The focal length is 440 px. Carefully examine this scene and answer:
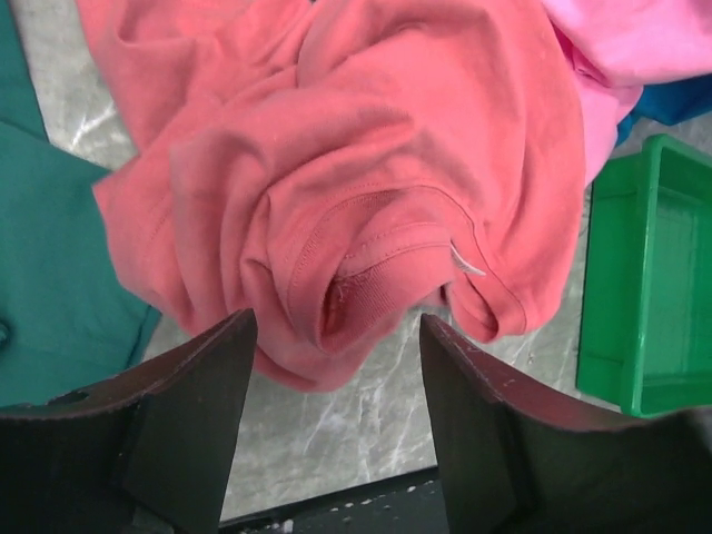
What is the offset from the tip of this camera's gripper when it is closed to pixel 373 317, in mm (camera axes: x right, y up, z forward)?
(13, 0, 16)

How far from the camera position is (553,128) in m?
0.29

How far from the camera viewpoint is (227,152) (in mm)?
155

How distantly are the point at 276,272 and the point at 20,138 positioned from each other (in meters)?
0.14

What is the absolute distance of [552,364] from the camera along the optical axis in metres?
0.40

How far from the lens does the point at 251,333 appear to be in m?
0.14

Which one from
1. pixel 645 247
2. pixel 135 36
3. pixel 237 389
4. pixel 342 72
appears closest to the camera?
pixel 237 389

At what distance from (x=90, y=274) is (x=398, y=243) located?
0.15 metres

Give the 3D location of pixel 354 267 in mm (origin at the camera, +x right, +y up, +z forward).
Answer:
(0, 1, 167)

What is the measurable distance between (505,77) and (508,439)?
233mm

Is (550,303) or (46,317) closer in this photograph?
(46,317)

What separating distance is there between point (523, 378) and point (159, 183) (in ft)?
0.56

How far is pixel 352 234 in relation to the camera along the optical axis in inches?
6.86

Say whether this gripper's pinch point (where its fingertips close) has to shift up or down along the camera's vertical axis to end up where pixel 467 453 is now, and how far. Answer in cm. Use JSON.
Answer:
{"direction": "down", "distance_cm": 1.9}

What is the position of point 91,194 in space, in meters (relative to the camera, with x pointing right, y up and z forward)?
(-0.128, 0.037, 0.210)

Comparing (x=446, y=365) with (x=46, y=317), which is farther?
(x=46, y=317)

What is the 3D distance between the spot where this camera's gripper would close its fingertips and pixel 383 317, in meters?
0.03

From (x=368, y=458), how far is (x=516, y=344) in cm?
16.1

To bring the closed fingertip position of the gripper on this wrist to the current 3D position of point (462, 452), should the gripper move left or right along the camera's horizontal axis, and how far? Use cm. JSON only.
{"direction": "right", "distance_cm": 2.9}

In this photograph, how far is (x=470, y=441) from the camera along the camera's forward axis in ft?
0.28

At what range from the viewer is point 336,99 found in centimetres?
16.7

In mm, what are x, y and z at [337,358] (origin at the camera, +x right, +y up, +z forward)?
(-8, -42, 207)

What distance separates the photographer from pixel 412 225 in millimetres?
178

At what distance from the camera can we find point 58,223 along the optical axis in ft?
0.67

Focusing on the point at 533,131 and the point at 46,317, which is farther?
the point at 533,131

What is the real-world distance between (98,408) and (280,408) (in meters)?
0.21

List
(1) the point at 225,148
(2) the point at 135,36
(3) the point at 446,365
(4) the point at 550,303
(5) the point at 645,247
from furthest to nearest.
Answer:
(5) the point at 645,247
(4) the point at 550,303
(2) the point at 135,36
(1) the point at 225,148
(3) the point at 446,365
